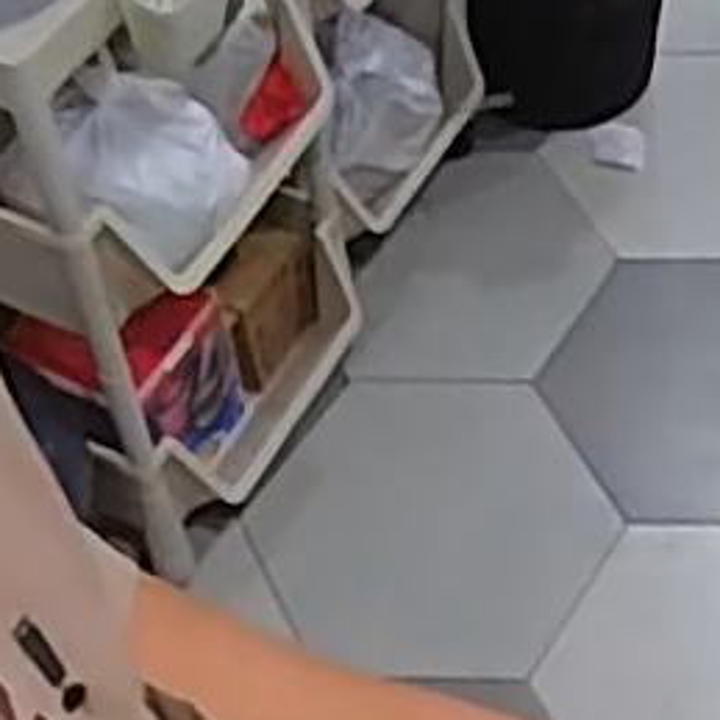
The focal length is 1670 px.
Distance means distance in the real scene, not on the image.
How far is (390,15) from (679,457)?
0.64 meters

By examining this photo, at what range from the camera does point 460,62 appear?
6.143ft

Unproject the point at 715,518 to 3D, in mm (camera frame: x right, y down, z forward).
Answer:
(346, 154, 1632)

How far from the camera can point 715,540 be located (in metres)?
1.62

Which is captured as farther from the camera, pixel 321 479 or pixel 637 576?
pixel 321 479

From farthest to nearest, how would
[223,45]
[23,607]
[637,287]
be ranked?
[637,287], [223,45], [23,607]

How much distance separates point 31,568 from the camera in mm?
304

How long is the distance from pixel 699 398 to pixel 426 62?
0.49 metres

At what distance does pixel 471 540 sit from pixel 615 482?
0.571 feet

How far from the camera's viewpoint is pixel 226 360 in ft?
5.37

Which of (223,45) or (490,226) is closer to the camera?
(223,45)

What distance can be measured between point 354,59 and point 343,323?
0.33 m

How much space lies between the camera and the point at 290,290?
1.67 m

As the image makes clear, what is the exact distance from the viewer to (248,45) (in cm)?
143.2

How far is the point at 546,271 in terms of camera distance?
182.8cm

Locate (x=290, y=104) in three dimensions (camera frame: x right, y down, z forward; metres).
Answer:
(-0.062, -0.226, 1.471)

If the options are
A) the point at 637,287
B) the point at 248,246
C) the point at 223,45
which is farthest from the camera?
the point at 637,287

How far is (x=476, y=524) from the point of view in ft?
5.75

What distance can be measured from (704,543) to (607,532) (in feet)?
0.32

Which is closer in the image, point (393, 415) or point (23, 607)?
point (23, 607)

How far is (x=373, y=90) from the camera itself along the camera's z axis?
1.81 m

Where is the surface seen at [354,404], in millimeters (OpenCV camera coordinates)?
(-6, 48, 1842)

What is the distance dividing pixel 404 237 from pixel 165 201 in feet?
1.82
